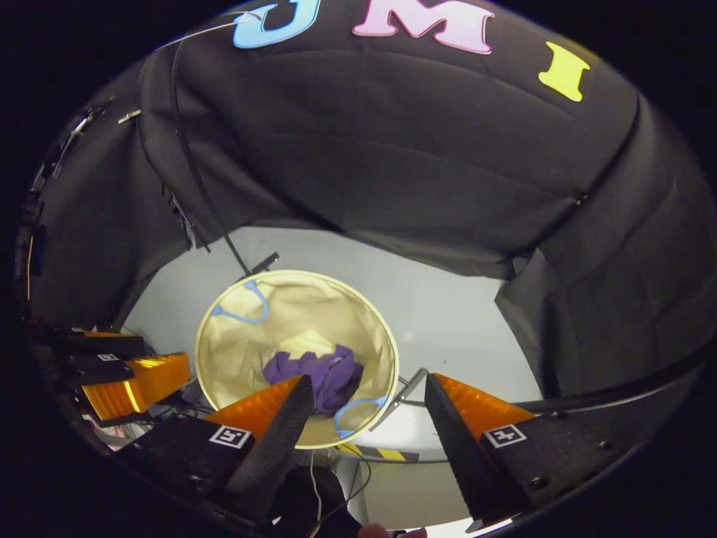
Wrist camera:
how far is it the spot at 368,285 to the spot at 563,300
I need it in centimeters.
87 cm
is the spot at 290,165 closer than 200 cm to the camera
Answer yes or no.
yes
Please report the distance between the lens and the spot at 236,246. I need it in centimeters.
104 cm
